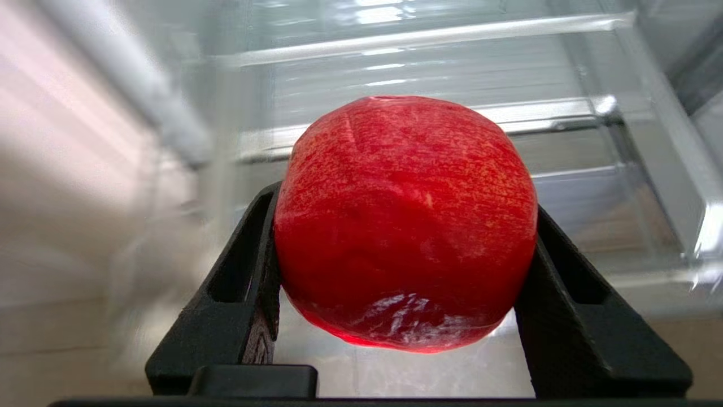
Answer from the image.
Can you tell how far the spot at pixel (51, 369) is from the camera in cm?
109.6 centimetres.
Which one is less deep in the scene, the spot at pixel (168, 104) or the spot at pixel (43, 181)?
The spot at pixel (168, 104).
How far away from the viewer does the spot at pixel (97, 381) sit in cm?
108.6 centimetres.
